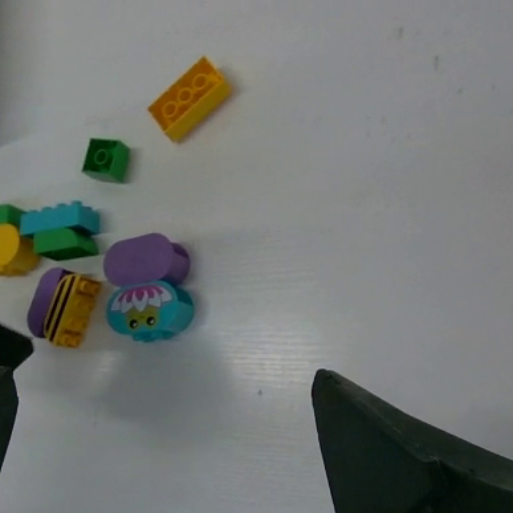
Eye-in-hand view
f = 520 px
If you counted objects on each side of the photo's vertical midline, which side's count, right or left, would leave out the purple lego @ (149,257)?
A) left
B) right
Answer: B
To push the yellow lego @ (202,89) away from the small green brick @ (62,244), should I put my hand on the left or right side of the yellow lego @ (202,89), as seen from the camera?
A) right
B) left
Answer: B
Measured horizontally, which is nearer the left border of the photo: the small green brick @ (62,244) or the purple lego @ (149,257)?
A) the purple lego
B) the small green brick
Answer: B
